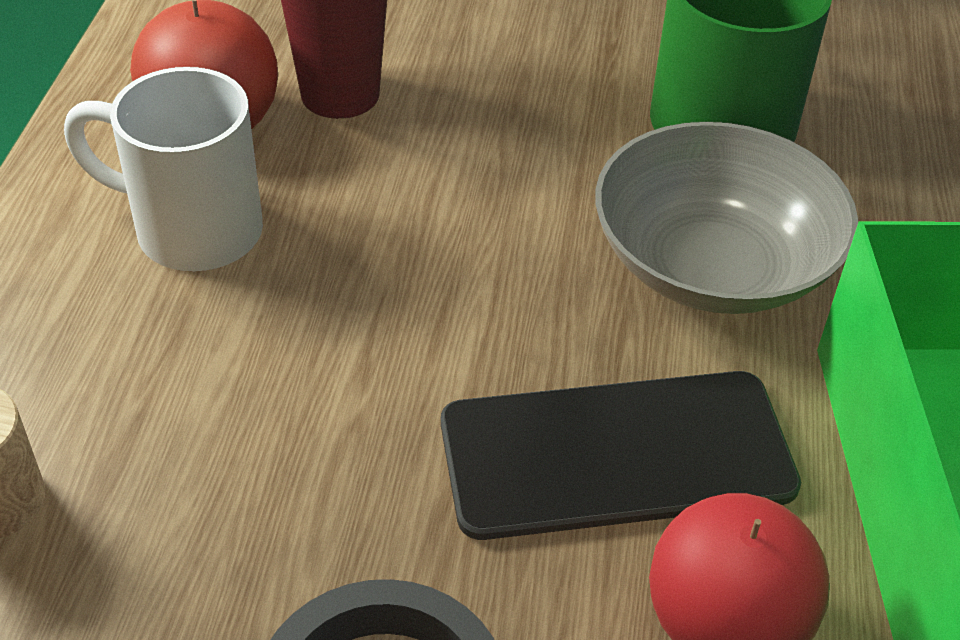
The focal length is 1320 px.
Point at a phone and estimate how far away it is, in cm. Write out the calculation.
Pixel: (612, 453)
Edge pixels: (449, 472), (782, 433)
Span in the image = √((782 - 449)² + (472 - 433)²) = 335 px
Real span ≈ 15.8 cm
Distance from the camera = focal length × real span / span in the image = 1320 × 15.8 / 335 = 62.3 cm
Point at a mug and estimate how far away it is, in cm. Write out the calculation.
Pixel: (180, 185)
Edge pixels: (139, 79), (219, 266)
Span in the image = √((219 - 139)² + (266 - 79)²) = 203 px
Real span ≈ 10.3 cm
Distance from the camera = focal length × real span / span in the image = 1320 × 10.3 / 203 = 67.0 cm
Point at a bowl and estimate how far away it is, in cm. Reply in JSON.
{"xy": [725, 216], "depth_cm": 72.7}
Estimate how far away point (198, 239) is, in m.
0.677
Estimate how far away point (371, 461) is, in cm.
61.3
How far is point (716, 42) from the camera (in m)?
0.706
